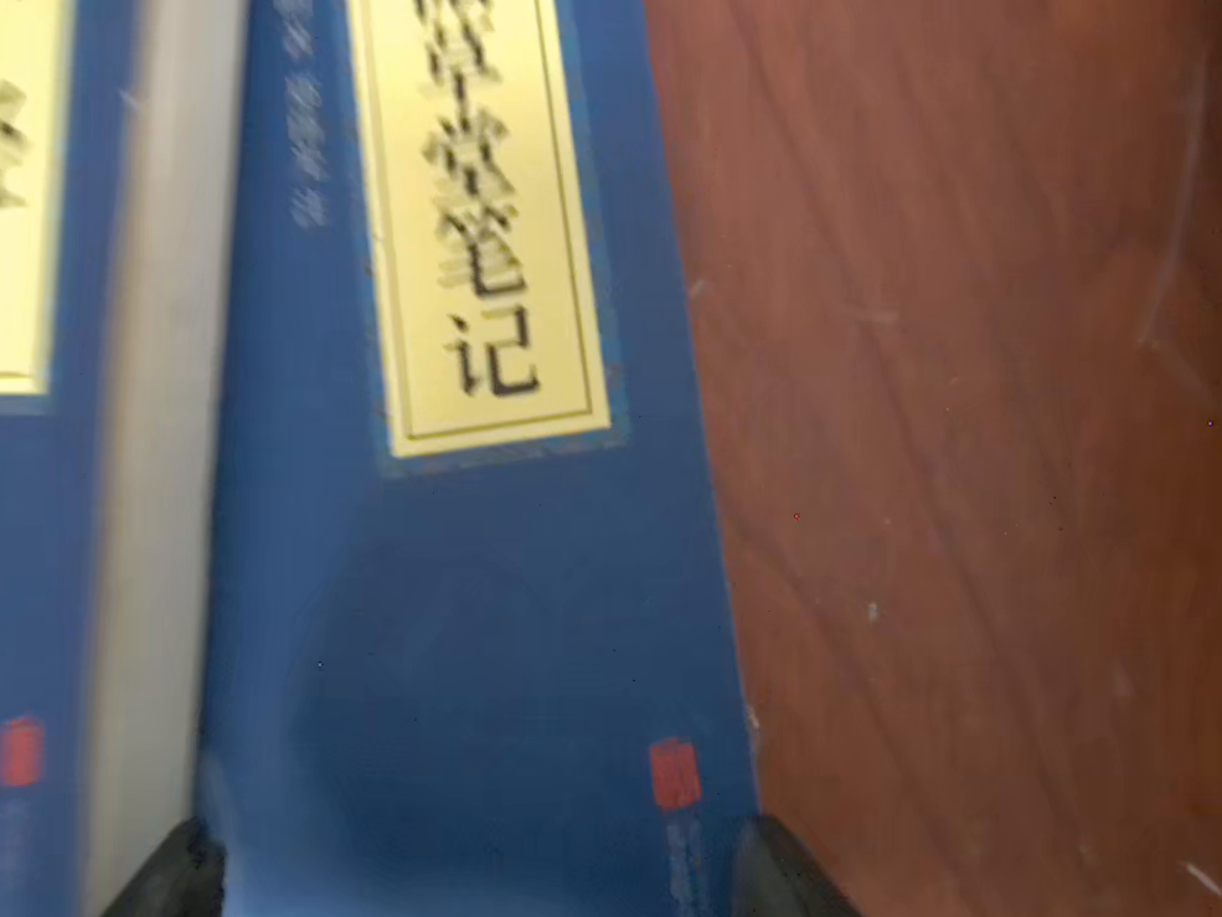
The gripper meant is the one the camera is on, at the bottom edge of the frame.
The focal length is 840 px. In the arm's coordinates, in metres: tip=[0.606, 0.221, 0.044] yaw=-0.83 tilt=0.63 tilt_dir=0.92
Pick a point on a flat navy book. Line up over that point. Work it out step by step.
Flat navy book: pixel (467, 568)
Spot straight below the gripper: (515, 837)
Gap right in the picture ≈ -0.006 m
Gap up in the picture ≈ 0.032 m
Picture right, in the arm's axes = (cos(yaw), sin(yaw)) = (cos(-0.83), sin(-0.83)) = (0.675, -0.738)
Picture up, in the arm's axes = (-sin(yaw), cos(yaw)) = (0.738, 0.675)
Move = gap right × picture right + gap up × picture up = -0.006 × (0.675, -0.738) + 0.032 × (0.738, 0.675) = (0.020, 0.026) m
Goal = tip + move = (0.606, 0.221) + (0.020, 0.026) = (0.626, 0.247) m
Distance to move = √(0.020² + 0.026²) = 0.033 m
Lined up before moving (within 0.02 m)? 0.033 ≥ 0.02, so no
